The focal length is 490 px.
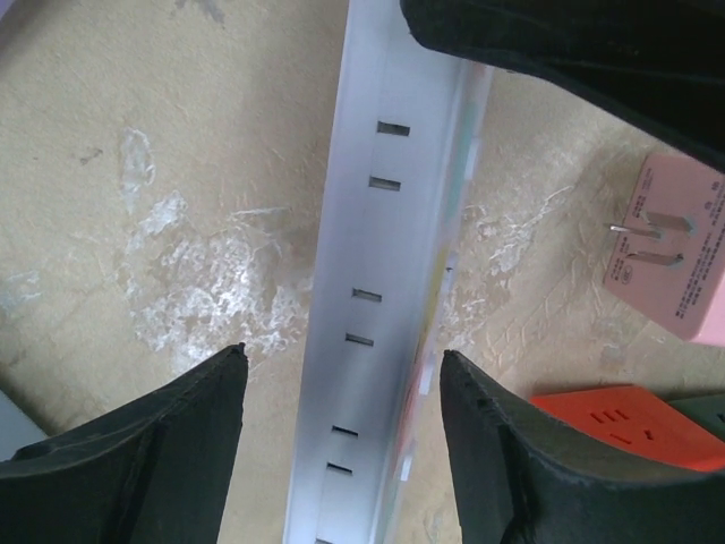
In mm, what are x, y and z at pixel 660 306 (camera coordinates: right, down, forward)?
(109, 13, 174)

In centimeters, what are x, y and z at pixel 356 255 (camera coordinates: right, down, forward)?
(-0.1, -0.4, 12.0)

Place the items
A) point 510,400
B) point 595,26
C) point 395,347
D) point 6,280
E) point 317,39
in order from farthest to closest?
point 6,280
point 317,39
point 395,347
point 510,400
point 595,26

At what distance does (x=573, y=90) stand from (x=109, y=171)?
17.3 centimetres

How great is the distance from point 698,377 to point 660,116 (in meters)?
0.215

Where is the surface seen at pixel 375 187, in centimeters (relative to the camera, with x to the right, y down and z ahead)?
(0.3, -2.0, 11.4)

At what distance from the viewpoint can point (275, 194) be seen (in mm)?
195

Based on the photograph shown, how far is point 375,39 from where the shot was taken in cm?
10.4

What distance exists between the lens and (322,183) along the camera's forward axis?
0.637 feet

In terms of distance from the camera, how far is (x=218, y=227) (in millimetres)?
198

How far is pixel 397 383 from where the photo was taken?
0.126m

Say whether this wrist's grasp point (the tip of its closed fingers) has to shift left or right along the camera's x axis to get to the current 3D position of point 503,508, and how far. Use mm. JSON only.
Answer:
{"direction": "right", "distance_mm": 30}

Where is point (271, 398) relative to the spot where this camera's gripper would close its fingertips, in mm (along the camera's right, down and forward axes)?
(-36, 32, 74)

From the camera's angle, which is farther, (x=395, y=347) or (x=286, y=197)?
(x=286, y=197)

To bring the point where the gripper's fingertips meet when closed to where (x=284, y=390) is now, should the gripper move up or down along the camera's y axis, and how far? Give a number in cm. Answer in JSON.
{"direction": "down", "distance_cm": 2.8}

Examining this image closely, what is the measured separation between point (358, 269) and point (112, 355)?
0.480ft

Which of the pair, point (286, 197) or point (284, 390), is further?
point (284, 390)

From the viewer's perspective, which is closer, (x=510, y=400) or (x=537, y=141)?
(x=510, y=400)

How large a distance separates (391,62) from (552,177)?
4.62 inches

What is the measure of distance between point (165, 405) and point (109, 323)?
13.2 centimetres

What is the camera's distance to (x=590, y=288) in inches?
8.39

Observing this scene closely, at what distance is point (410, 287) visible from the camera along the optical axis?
118 millimetres

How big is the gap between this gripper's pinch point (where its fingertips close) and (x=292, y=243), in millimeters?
69

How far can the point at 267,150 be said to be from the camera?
0.622 ft

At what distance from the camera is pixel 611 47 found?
0.069 metres

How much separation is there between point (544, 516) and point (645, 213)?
0.537 feet

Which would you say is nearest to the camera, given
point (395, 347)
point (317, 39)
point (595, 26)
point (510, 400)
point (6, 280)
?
point (595, 26)
